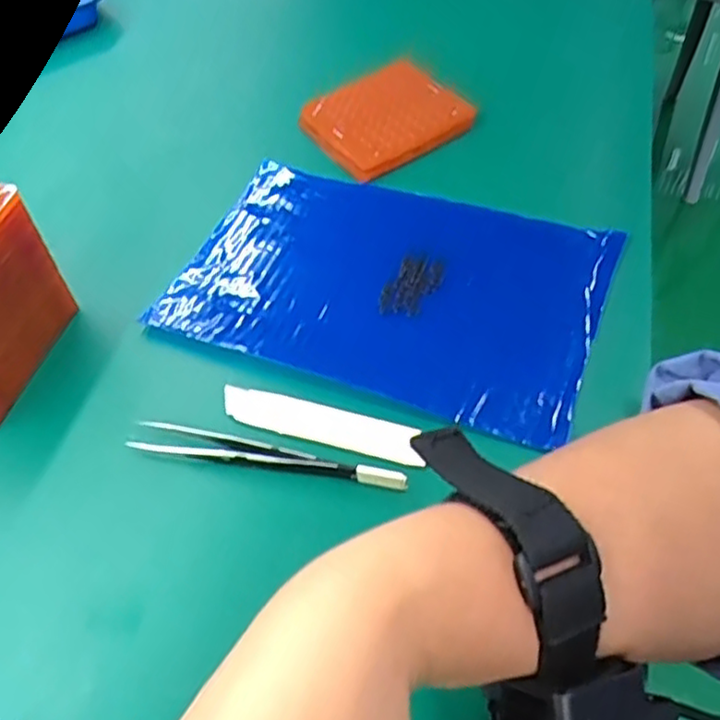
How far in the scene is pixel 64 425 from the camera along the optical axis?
34.7 centimetres

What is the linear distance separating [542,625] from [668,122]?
5.441 ft

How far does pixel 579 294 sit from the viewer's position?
1.162 feet

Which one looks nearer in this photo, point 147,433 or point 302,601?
point 302,601

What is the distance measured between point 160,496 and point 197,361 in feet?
0.247

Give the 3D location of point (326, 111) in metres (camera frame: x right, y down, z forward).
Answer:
(-0.023, -0.167, 0.464)

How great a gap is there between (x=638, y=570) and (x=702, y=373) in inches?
4.56

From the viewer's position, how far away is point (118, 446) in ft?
1.056

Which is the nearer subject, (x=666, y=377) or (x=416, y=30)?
(x=666, y=377)

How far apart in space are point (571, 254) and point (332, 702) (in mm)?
285

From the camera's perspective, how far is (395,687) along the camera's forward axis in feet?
0.530

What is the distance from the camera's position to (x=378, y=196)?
41.5 centimetres

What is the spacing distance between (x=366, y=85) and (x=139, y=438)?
0.920ft

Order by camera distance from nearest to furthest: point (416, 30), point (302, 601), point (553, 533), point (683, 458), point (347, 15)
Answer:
1. point (302, 601)
2. point (553, 533)
3. point (683, 458)
4. point (416, 30)
5. point (347, 15)

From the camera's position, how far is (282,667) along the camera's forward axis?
0.513 feet

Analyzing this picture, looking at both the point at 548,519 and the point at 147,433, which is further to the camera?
the point at 147,433

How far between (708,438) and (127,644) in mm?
227

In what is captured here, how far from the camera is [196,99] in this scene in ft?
2.220

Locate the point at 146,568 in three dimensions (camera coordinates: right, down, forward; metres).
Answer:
(-0.089, 0.086, 0.287)

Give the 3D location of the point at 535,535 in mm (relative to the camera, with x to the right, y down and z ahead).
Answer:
(49, 49, 194)

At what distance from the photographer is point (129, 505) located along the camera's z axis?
305mm

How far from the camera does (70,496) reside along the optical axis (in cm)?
31.1

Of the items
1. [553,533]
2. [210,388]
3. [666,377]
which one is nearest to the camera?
[553,533]
